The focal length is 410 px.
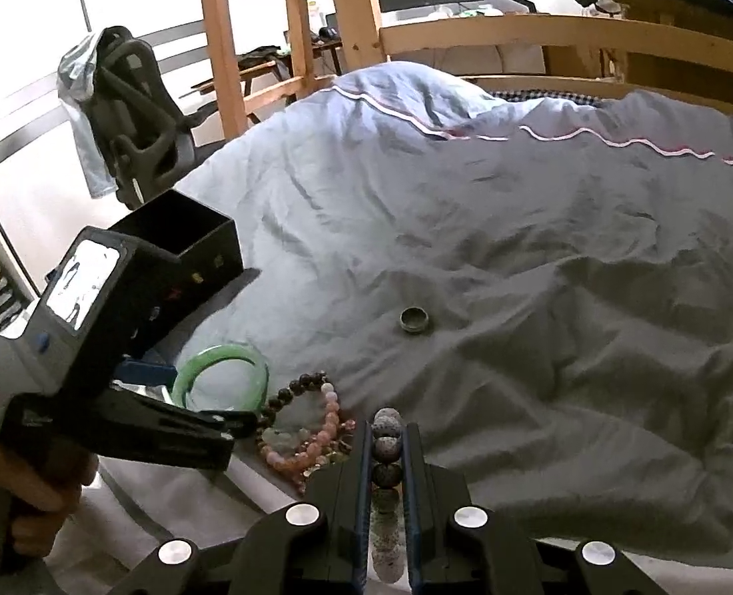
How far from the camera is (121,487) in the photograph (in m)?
0.21

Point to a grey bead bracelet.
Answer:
(387, 441)

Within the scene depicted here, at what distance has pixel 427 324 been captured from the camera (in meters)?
0.28

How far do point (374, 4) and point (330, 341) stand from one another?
850mm

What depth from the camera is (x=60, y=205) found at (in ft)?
5.39

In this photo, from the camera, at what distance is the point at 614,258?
0.831 feet

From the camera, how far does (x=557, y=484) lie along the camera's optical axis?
0.16m

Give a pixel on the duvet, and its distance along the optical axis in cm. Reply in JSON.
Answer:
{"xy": [589, 281], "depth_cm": 24.9}

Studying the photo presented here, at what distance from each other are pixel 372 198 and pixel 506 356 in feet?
0.85

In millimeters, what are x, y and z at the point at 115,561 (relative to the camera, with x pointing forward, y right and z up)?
(169, -149, -146)

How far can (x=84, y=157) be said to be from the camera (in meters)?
1.17

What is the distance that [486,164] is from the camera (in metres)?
0.45

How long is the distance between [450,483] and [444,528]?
1.6 centimetres

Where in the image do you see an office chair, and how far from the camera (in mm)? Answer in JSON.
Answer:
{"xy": [136, 114], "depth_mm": 1257}

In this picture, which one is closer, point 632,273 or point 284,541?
point 284,541

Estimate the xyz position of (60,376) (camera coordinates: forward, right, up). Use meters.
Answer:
(0.140, -0.133, -0.030)

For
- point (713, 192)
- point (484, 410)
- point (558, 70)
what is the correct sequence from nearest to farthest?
point (484, 410) < point (713, 192) < point (558, 70)

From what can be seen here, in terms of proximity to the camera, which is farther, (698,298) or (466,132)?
(466,132)

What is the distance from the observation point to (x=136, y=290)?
0.17 m

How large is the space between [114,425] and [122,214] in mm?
2295
